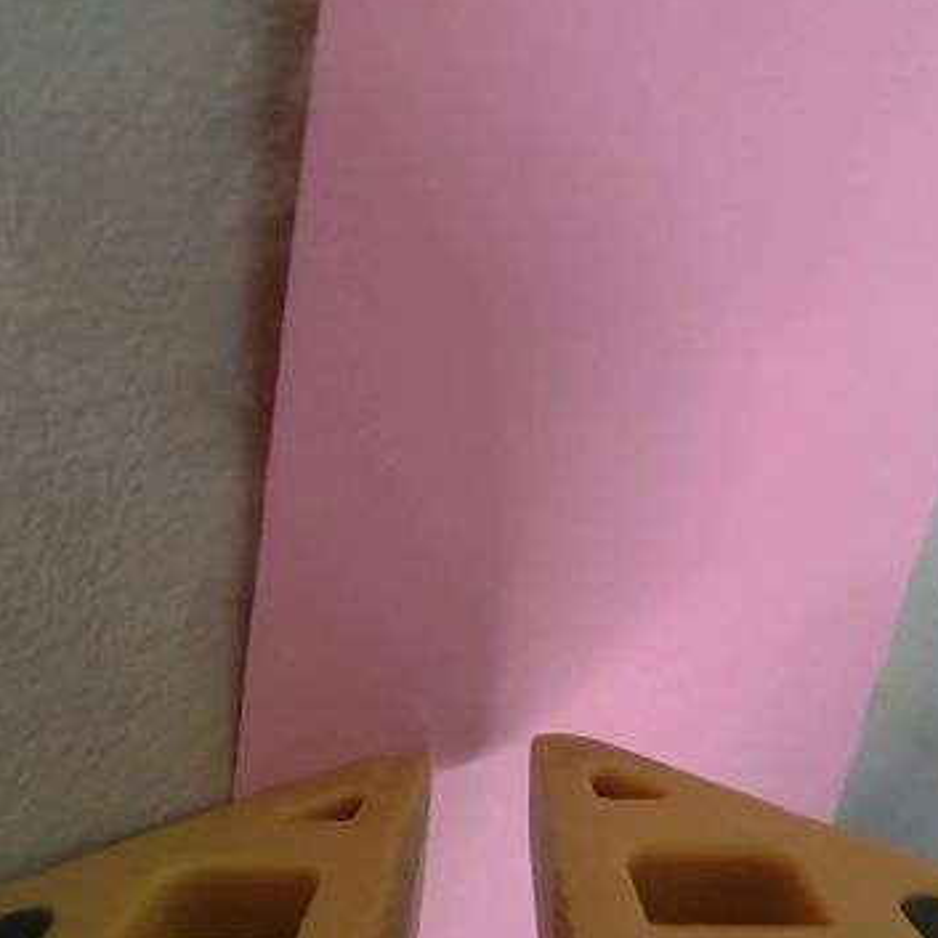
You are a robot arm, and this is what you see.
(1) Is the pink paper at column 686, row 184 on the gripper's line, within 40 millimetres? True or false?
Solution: false
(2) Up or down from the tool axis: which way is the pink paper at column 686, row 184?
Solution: up
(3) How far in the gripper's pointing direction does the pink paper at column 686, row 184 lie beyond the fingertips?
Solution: roughly 0.009 metres
